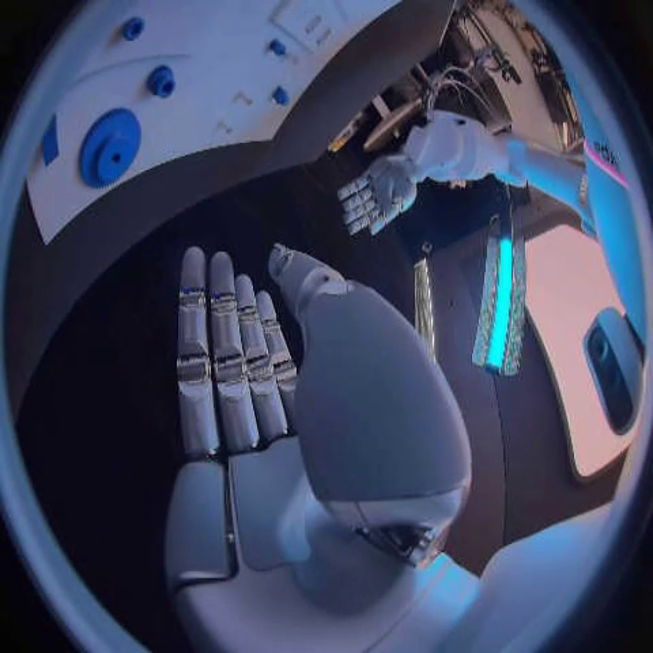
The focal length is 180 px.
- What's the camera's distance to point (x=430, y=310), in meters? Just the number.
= 1.91
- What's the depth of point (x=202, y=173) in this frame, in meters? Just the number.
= 0.22
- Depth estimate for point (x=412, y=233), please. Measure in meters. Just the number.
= 2.55
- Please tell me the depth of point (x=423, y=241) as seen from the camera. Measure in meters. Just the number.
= 2.54
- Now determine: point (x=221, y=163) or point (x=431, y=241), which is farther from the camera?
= point (x=431, y=241)
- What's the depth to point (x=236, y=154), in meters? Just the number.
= 0.26
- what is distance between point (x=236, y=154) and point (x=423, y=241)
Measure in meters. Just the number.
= 3.01
